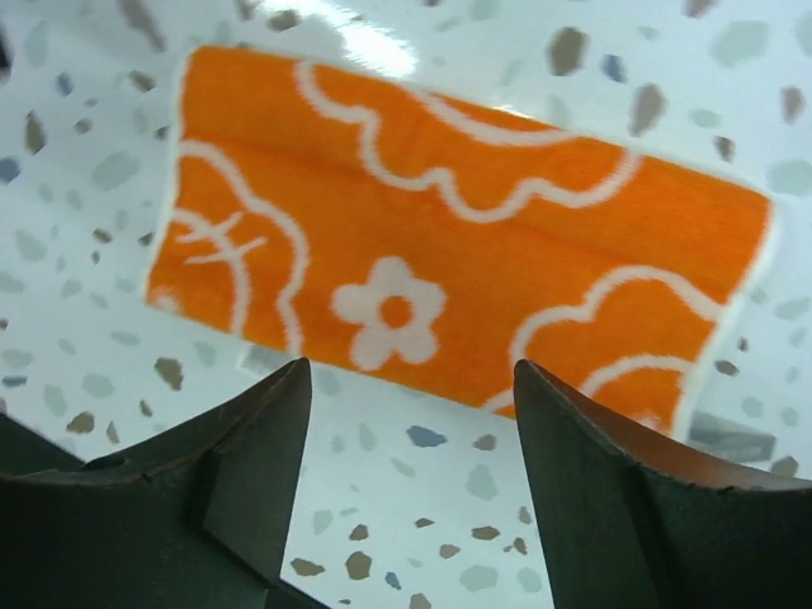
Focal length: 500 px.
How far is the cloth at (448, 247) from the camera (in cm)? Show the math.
Real size ≈ 23.6 cm
Endpoints: (177, 168), (716, 325)
Size in the image = √((716 − 177)² + (325 − 168)²) = 561 px
Distance from the camera = focal length × real size ÷ size in the image = 500 × 23.6 ÷ 561 = 21.0 cm
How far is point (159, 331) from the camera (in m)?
0.262
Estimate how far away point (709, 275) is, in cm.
19.1
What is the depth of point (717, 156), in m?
0.205
